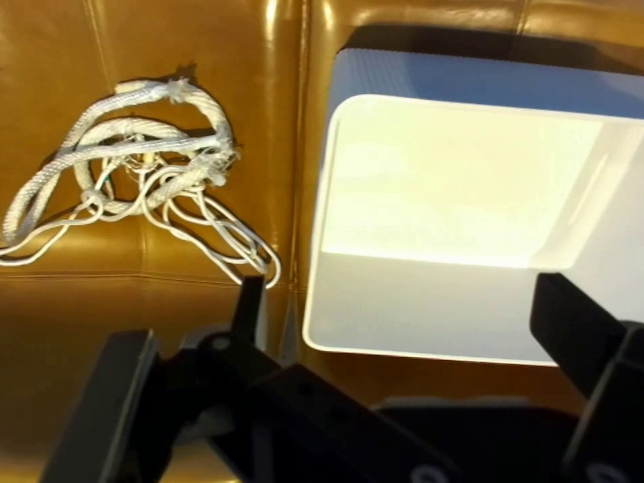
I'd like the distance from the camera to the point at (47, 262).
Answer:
About 66.3 cm.
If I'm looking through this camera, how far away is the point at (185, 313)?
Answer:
About 65.0 cm.
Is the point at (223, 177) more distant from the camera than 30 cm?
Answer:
Yep.
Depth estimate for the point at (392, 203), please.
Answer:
About 61.6 cm.
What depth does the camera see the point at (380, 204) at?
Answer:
About 61.6 cm.
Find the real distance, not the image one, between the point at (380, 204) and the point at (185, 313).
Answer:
About 29.3 cm.
